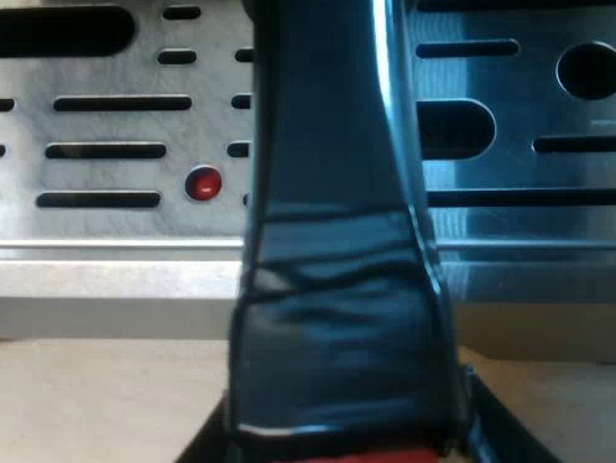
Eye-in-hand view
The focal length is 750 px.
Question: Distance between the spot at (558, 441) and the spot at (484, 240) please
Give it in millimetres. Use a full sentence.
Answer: The actual distance between the spot at (558, 441) and the spot at (484, 240) is close to 80 millimeters.

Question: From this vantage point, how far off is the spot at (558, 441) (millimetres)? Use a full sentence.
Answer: The z-distance from the camera to the spot at (558, 441) is 237 millimeters.

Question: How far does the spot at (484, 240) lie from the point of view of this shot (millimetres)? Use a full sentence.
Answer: The distance from the camera to the spot at (484, 240) is 204 millimeters.

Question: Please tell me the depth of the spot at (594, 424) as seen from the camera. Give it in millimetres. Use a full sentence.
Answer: The camera is separated from the spot at (594, 424) by 238 millimeters.

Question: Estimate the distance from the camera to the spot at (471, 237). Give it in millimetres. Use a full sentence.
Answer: Seen from the camera, the spot at (471, 237) lies at a depth of 205 millimeters.

